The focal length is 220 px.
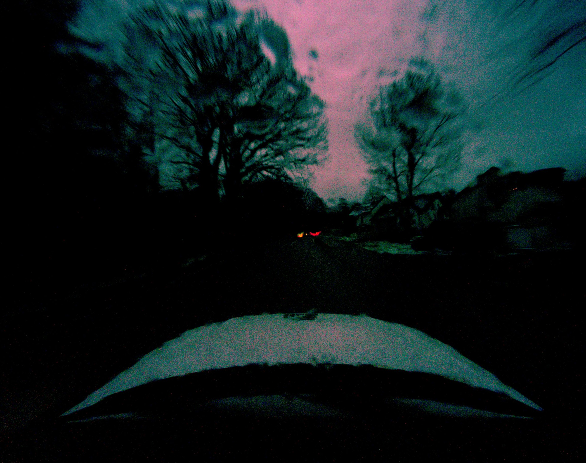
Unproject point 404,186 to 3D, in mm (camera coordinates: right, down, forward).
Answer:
(13649, -5528, 27872)

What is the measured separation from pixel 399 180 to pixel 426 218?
46645 millimetres

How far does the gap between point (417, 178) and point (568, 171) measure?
20609 mm

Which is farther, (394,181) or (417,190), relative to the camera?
(417,190)

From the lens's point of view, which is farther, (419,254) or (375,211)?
(375,211)

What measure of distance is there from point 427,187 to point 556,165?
61.9 feet

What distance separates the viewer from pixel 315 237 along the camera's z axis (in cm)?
7844

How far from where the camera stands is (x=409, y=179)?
23.7 meters

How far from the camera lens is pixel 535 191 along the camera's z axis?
27061 mm

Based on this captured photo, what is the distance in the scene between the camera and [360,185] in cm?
2518

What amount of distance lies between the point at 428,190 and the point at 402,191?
3797mm

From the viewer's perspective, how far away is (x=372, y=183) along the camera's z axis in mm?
24765

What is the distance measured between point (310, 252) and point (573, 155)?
12.3 m

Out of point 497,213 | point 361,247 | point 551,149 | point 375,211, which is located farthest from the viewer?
point 375,211

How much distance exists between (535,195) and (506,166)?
4.95 m

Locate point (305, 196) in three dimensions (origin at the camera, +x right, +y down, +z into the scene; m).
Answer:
(0.84, -3.27, 21.64)

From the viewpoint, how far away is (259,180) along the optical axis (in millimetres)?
13670

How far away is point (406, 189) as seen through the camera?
23253mm

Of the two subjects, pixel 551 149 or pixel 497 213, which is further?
pixel 497 213

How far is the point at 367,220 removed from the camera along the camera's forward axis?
59.1 m

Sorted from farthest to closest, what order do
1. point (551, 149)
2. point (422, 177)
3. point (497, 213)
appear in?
point (497, 213) > point (422, 177) > point (551, 149)

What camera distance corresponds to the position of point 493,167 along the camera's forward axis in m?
30.3

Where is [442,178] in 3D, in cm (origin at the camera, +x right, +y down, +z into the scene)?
(1537, -541, 2315)
